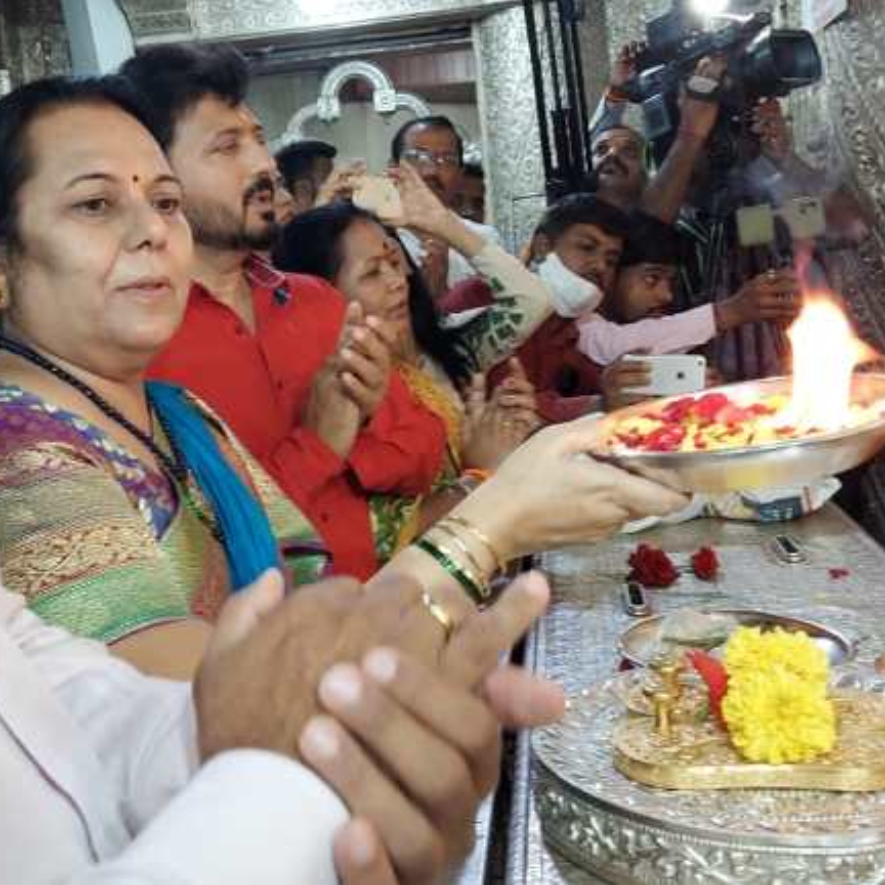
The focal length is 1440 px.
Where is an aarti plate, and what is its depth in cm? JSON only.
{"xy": [785, 451], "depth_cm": 107.2}
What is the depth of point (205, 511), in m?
1.315
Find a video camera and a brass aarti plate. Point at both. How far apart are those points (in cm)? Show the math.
Video camera: at (742, 54), depth: about 293.0 cm
Brass aarti plate: at (715, 763), depth: about 103.9 cm
Offset across the image: about 112.2 cm
Depth offset = 293.0 - 103.9 = 189.1 cm
Distance = sqrt(offset across the image^2 + depth offset^2) = sqrt(112.2^2 + 189.1^2) = 219.9 cm
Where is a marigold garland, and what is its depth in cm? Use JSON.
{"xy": [777, 697], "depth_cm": 104.7}
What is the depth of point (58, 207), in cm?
128.8
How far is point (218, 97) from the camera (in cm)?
176.9
